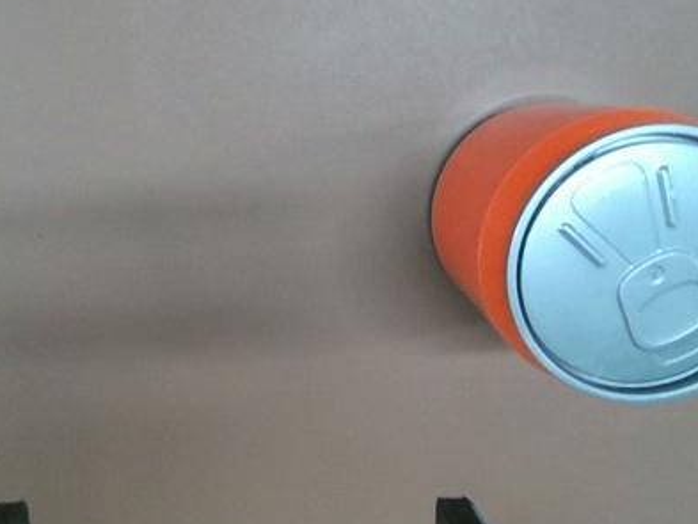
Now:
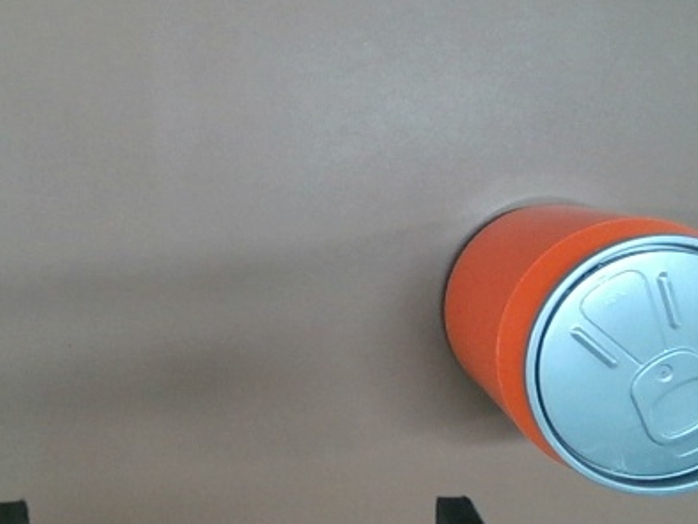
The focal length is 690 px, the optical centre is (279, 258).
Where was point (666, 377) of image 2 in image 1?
[657, 279]
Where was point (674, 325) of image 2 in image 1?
[669, 224]
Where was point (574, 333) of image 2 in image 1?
[562, 228]
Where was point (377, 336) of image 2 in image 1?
[360, 238]
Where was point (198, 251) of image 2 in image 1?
[174, 141]
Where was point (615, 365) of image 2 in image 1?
[603, 264]
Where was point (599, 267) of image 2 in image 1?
[594, 158]
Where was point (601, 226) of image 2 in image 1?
[598, 116]
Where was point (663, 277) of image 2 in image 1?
[663, 171]
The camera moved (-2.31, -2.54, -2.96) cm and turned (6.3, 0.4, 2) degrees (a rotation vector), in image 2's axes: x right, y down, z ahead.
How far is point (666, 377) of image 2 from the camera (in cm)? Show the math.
In image 1: (657, 279)
Lens distortion: small
Corrected for the turn = (657, 279) rotated by (-6.3, -0.4, -2) degrees = (656, 342)
Shift in y = 342 - 377 = -35 px
Pixels from centre = 342 - 258 = 84 px
Depth = (focal length · move down - pixels from centre · move ahead) / shift = (690 · (-2.54) - 84 · (-2.96)) / (-35) = (-1752.6 - (-248.64)) / (-35) = -1503.96 / (-35) = 43.0 cm
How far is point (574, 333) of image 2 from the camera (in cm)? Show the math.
In image 1: (562, 228)
Lens distortion: small
Corrected for the turn = (562, 228) rotated by (-6.3, -0.4, -2) degrees = (557, 294)
Shift in y = 294 - 333 = -39 px
Pixels from centre = 294 - 258 = 36 px
Depth = (focal length · move down - pixels from centre · move ahead) / shift = (690 · (-2.54) - 36 · (-2.96)) / (-39) = (-1752.6 - (-106.56)) / (-39) = -1646.04 / (-39) = 42.2 cm
